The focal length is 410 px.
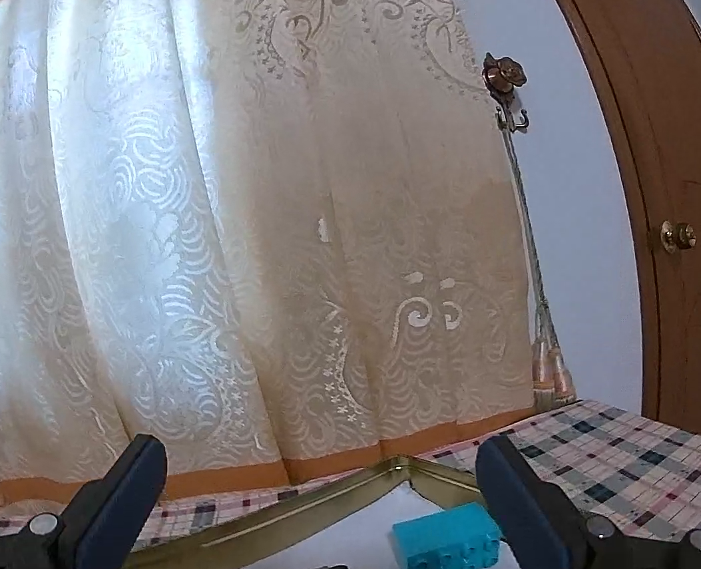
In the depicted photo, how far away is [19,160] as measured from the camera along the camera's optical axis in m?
0.289

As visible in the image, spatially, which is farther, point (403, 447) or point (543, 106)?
point (543, 106)

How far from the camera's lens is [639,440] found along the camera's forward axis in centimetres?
31.2

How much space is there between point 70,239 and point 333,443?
32.5 centimetres

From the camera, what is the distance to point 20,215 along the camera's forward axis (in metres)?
0.289

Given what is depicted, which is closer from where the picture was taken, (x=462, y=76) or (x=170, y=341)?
(x=170, y=341)

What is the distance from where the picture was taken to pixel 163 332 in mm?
331

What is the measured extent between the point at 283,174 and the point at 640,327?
620 mm

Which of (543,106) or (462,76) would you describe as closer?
(462,76)

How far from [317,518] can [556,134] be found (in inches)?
22.88

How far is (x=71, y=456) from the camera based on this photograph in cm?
31.3

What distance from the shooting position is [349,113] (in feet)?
1.197

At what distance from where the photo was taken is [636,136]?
58.7cm

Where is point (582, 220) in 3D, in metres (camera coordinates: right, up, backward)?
(0.345, 0.101, -0.534)

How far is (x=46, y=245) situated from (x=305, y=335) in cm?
26.1

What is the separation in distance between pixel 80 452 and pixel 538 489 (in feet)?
1.339

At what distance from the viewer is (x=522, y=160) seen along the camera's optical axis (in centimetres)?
50.4

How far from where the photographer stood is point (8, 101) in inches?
11.03

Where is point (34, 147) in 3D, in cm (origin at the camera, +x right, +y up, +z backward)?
(-30.1, 14.4, -29.4)

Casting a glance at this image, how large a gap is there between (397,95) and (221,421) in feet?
1.164

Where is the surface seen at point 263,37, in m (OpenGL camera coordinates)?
(-0.080, 0.248, -0.347)
